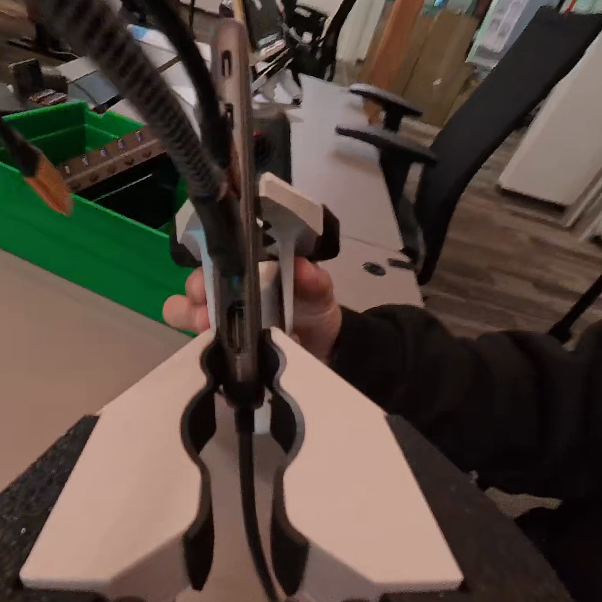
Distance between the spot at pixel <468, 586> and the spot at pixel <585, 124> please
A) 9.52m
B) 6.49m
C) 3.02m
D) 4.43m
D) 4.43m
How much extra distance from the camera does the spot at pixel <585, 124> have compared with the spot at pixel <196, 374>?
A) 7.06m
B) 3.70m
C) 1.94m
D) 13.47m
B) 3.70m
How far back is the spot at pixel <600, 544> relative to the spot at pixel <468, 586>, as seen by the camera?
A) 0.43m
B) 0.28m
B) 0.28m
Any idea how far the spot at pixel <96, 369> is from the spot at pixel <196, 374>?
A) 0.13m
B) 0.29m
B) 0.29m
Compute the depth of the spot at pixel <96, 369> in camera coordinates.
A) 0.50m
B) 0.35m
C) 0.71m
B) 0.35m
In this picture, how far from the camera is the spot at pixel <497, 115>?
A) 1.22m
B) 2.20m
A) 1.22m
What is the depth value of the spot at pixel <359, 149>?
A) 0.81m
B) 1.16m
B) 1.16m
